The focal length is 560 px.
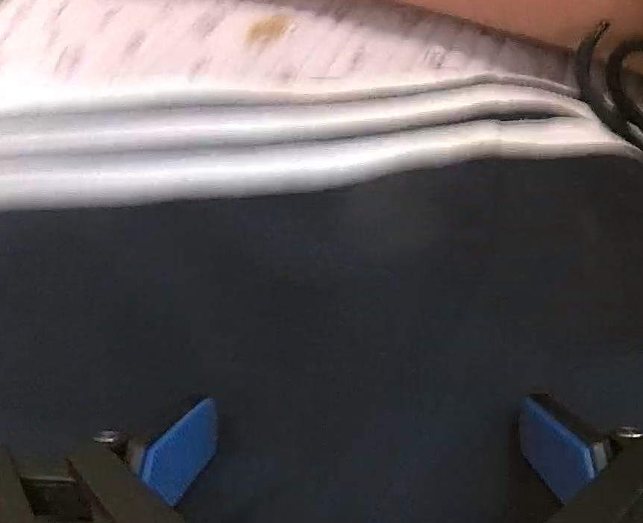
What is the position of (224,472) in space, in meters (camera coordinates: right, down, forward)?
(-0.027, 0.056, 0.141)

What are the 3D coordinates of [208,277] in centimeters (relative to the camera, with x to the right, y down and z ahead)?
(-3.7, 0.5, 17.9)

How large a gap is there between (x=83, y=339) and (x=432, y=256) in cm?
11.6

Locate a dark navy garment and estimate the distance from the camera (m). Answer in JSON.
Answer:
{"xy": [364, 291], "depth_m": 0.172}

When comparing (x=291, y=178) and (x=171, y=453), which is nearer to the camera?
(x=171, y=453)

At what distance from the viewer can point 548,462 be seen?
0.105 meters

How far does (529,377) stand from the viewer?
151mm

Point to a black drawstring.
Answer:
(618, 84)

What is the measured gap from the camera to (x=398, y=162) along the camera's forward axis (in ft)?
0.648

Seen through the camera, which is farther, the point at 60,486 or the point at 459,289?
the point at 459,289

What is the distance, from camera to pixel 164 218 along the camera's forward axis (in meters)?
0.192

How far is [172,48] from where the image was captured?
254 mm

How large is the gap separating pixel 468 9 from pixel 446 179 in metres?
0.111

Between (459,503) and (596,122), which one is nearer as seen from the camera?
(459,503)

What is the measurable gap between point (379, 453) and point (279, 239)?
0.077m

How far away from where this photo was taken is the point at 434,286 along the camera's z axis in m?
0.171

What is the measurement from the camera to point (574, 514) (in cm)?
6.4

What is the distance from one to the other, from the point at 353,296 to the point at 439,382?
0.124ft

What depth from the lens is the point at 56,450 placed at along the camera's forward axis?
0.138 metres
